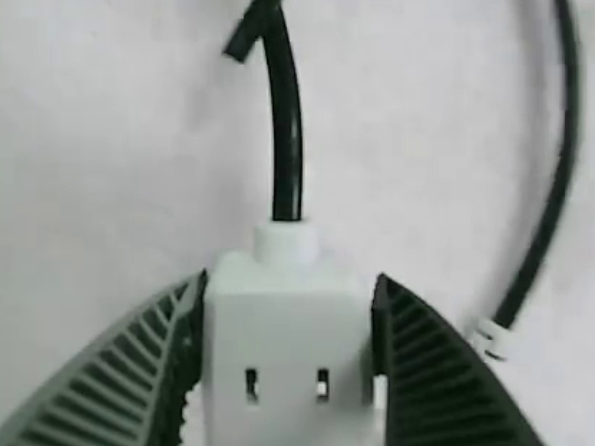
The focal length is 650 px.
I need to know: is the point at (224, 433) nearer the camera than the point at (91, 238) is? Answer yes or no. yes
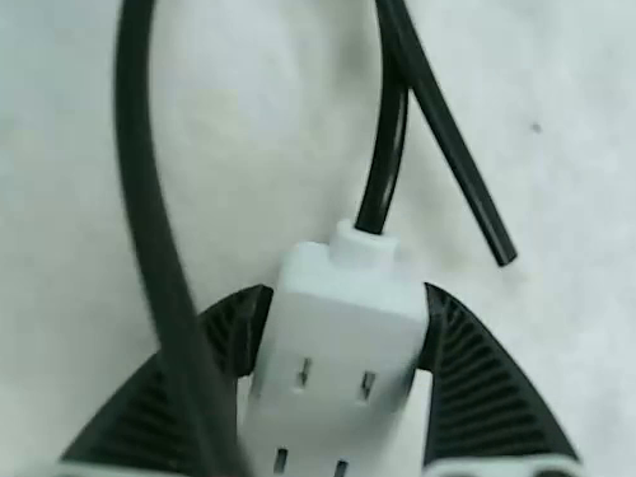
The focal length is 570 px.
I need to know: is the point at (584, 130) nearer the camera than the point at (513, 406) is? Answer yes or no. no
